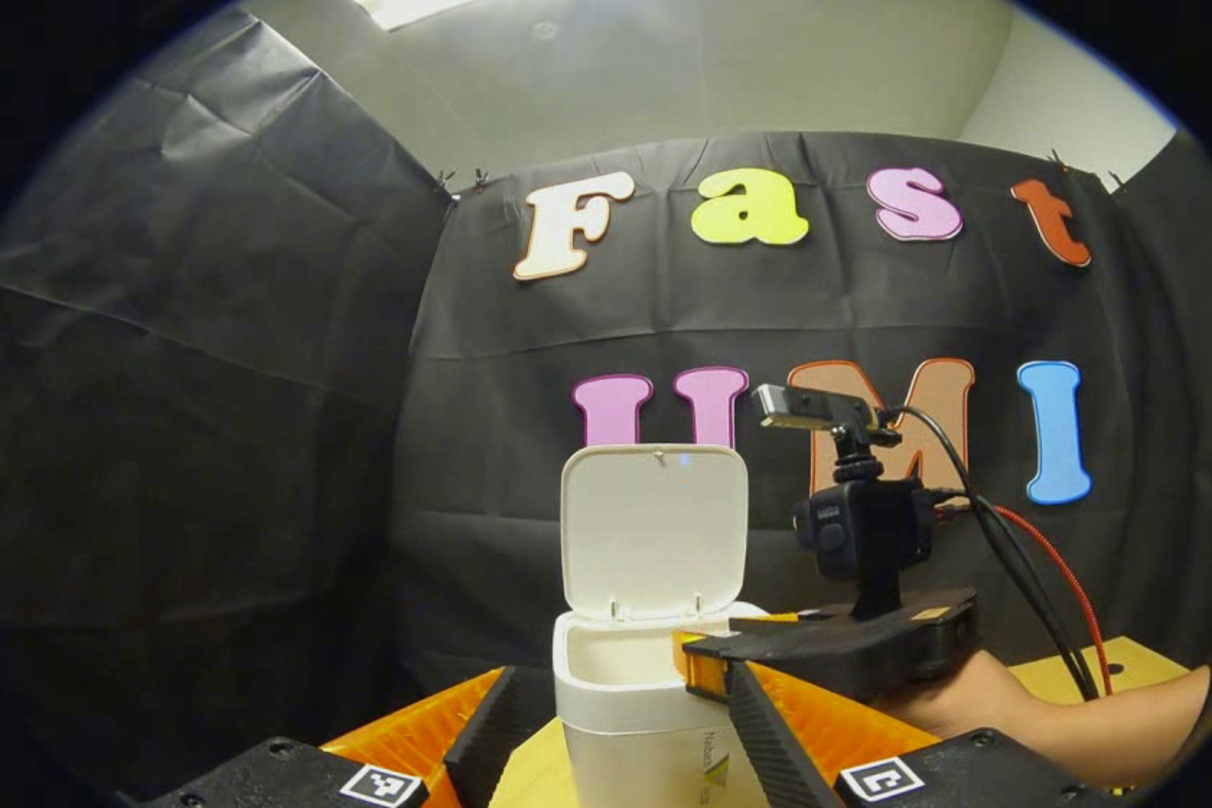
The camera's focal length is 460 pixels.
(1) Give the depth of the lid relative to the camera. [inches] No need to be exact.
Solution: 17 in
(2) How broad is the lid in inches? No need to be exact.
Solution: 7 in
